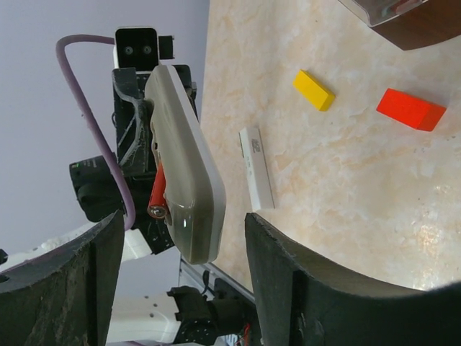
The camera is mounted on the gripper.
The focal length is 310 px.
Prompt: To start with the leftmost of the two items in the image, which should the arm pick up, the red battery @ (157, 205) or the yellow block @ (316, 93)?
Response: the red battery

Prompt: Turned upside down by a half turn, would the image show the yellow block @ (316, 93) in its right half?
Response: no

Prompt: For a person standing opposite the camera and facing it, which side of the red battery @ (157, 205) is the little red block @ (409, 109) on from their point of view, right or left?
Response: left

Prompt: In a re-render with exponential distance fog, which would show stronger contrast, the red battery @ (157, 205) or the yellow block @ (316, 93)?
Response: the red battery

